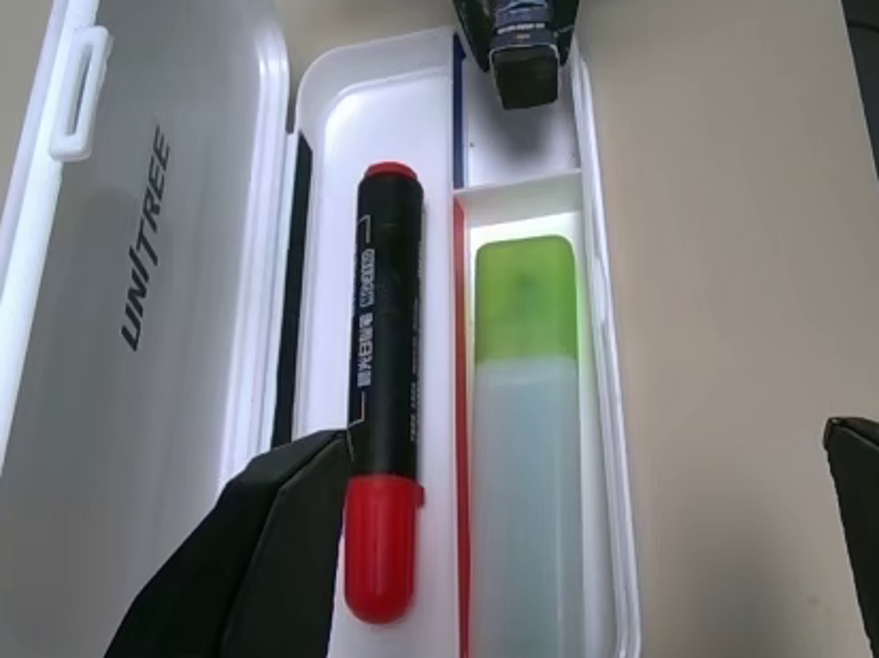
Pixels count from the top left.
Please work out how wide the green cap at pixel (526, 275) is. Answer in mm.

26

